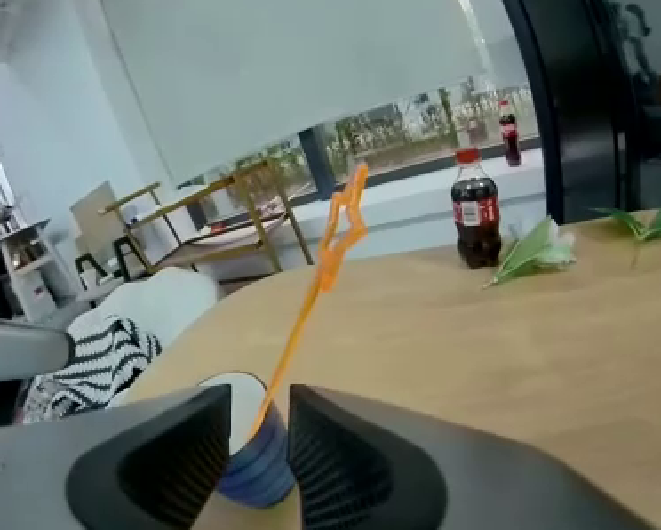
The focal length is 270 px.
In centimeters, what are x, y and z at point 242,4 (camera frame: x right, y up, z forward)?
(-32.3, 117.5, 85.8)

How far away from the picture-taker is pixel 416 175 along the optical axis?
3.937 ft

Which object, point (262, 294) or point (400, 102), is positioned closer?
point (262, 294)

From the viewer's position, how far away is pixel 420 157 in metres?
1.197

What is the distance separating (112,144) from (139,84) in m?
0.403

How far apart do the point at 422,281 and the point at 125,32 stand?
1959 millimetres

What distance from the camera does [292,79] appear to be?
40.22 inches

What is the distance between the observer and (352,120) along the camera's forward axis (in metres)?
1.155

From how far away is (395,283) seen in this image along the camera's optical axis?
394mm

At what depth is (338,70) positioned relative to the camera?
0.976 meters

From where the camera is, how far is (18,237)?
125.4cm

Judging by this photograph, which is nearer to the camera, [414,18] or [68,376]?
[68,376]

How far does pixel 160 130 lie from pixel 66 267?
1522mm

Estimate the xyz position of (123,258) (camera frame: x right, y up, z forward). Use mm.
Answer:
(-948, 20, 1004)

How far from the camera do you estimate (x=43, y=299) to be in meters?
1.462

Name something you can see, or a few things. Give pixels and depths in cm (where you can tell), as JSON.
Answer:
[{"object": "cola bottle", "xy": [477, 216], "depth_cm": 32.8}, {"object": "cup", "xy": [247, 463], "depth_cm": 13.4}, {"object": "black fridge", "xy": [606, 61]}, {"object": "stick", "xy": [322, 269]}]

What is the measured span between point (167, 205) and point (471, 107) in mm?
1292
